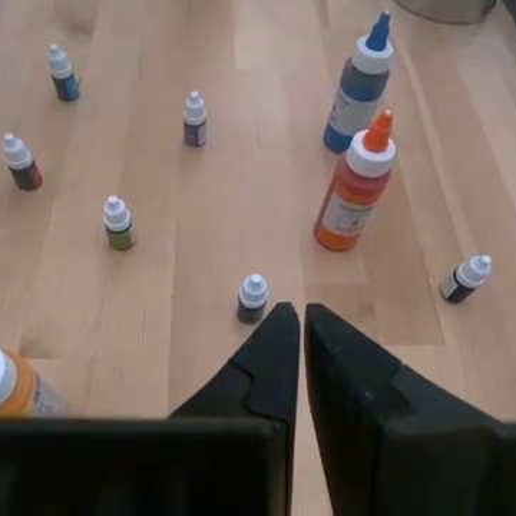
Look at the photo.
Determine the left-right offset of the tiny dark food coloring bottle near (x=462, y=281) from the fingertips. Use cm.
Right: 13.4 cm
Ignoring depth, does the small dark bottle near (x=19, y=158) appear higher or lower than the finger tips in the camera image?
Higher
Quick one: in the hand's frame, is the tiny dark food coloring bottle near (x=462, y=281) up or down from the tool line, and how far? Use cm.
Down: 7.3 cm
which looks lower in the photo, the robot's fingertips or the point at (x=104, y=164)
The robot's fingertips
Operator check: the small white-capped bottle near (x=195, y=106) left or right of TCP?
Left
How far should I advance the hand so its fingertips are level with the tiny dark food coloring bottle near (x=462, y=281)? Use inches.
7.8 in
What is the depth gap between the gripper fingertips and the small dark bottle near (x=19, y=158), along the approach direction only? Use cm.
24.0 cm
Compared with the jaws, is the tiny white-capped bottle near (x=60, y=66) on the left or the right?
Left
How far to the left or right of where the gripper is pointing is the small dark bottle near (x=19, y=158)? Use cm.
Left: 17.6 cm
